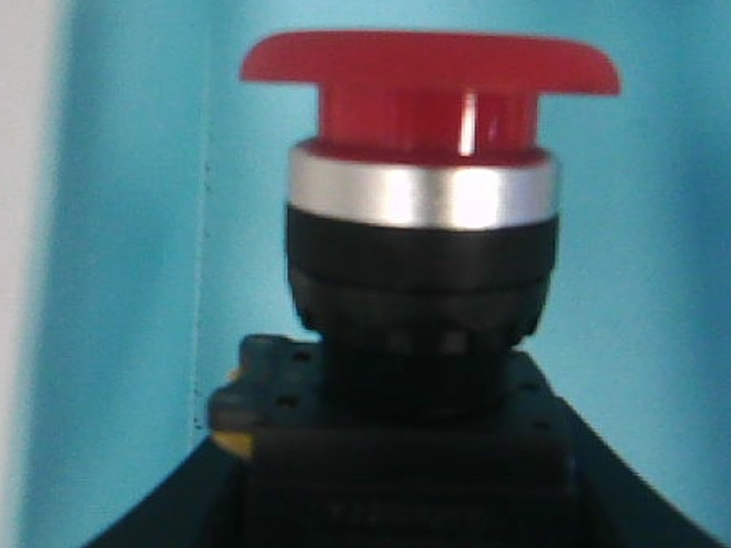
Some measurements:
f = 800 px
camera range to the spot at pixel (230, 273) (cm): 26
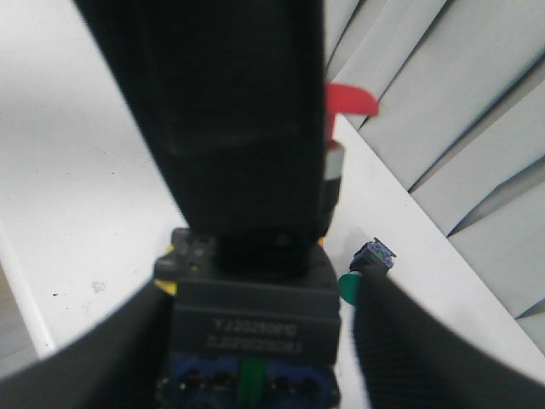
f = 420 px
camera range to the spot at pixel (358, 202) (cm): 55
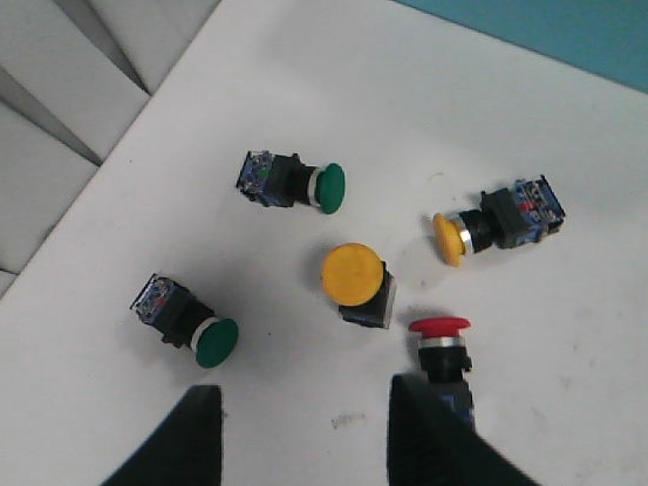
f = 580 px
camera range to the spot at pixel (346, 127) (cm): 47
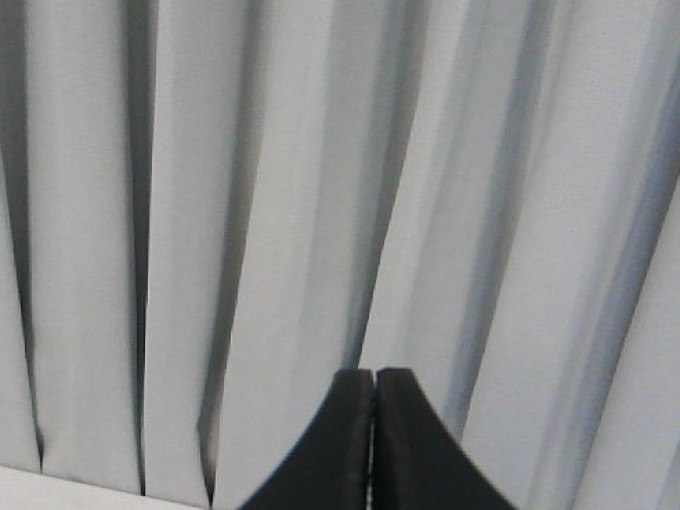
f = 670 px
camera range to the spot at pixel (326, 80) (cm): 55
